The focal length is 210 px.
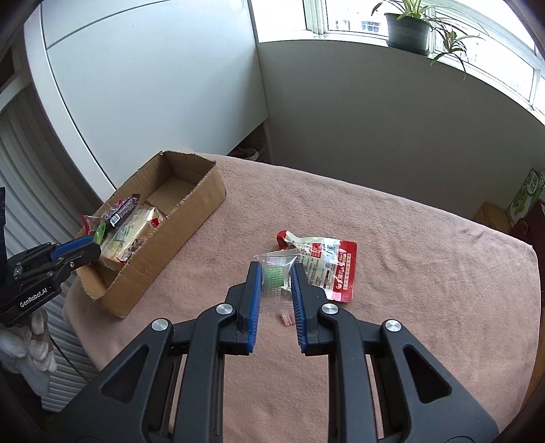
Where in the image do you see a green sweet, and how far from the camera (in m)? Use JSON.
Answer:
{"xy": [275, 278], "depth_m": 0.117}

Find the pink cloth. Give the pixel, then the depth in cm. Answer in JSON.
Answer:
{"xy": [409, 273], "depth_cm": 20.8}

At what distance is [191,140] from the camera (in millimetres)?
506

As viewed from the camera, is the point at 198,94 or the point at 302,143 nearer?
the point at 198,94

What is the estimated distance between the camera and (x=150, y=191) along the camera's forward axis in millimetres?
357

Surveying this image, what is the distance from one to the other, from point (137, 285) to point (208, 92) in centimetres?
50.8

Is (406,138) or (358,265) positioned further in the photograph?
(406,138)

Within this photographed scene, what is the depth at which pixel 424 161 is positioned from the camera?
58.9 cm

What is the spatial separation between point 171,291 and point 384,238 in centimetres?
28.1

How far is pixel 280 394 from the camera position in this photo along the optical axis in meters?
0.148

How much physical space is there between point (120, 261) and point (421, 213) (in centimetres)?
43.3

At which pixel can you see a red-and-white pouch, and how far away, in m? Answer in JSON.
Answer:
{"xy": [324, 264], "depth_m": 0.226}

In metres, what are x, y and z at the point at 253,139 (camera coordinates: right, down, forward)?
(-0.087, -0.327, 0.869)

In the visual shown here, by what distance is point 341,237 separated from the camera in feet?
0.839

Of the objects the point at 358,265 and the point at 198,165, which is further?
the point at 198,165

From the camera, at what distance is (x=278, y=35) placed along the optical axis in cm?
60.9

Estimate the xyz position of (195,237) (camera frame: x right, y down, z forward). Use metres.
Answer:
(-0.111, 0.032, 0.286)

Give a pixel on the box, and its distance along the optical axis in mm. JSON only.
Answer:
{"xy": [164, 239], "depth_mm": 238}

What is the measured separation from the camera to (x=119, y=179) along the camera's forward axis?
34.9cm

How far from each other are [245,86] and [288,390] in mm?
769

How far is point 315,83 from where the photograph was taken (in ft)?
1.958
